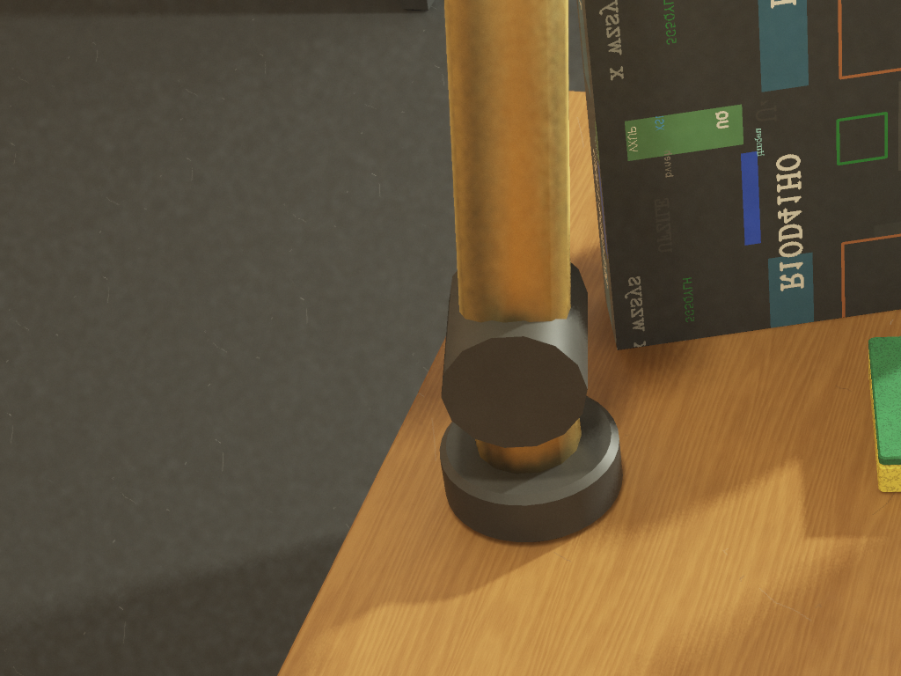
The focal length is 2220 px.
(1) How far from the camera would you say point x=461, y=533 is in feet?
Solution: 4.0 ft
(2) Not the pixel distance, the real one: how far is point x=140, y=328 from point x=461, y=533 in feet?
Solution: 4.4 ft
(3) Find the distance between point x=486, y=369 and point x=567, y=432. In feet, please.
Solution: 0.3 ft
(4) What depth would a depth sensor at the camera report for point x=583, y=435 in feet?
Solution: 4.0 ft
